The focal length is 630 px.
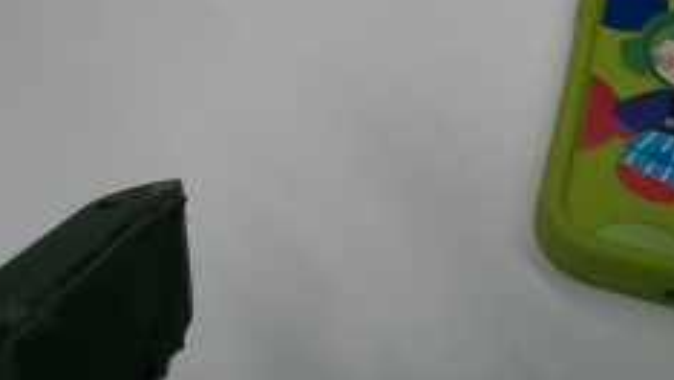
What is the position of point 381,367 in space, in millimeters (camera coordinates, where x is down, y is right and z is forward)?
(39, 10, 139)

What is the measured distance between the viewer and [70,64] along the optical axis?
0.660 feet

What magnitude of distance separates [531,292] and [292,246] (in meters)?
0.06

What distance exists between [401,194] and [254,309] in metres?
0.05

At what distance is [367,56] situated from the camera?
0.630 feet

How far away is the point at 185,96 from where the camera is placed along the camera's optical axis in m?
0.19

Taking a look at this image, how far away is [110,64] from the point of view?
200mm

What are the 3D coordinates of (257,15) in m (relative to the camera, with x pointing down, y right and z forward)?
(-0.057, -0.025, 0.206)

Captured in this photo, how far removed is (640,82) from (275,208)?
106 mm

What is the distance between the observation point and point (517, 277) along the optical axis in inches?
5.77

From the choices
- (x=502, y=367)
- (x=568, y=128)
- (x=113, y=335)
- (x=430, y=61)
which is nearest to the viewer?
(x=113, y=335)

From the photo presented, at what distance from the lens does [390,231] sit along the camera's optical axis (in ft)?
0.52

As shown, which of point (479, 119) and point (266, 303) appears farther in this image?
point (479, 119)

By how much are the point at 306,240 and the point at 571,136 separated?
0.238 ft

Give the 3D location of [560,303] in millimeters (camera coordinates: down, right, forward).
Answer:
(27, 52, 142)

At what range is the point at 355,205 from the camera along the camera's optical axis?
0.16 meters

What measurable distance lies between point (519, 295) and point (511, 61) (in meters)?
0.08

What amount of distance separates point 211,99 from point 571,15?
0.383 feet

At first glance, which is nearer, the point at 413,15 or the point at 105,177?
the point at 105,177

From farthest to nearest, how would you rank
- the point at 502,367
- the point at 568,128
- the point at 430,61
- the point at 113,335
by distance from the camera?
1. the point at 430,61
2. the point at 568,128
3. the point at 502,367
4. the point at 113,335

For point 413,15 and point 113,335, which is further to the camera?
point 413,15

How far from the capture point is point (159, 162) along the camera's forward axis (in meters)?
0.18

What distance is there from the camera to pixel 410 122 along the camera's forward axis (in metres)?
0.18
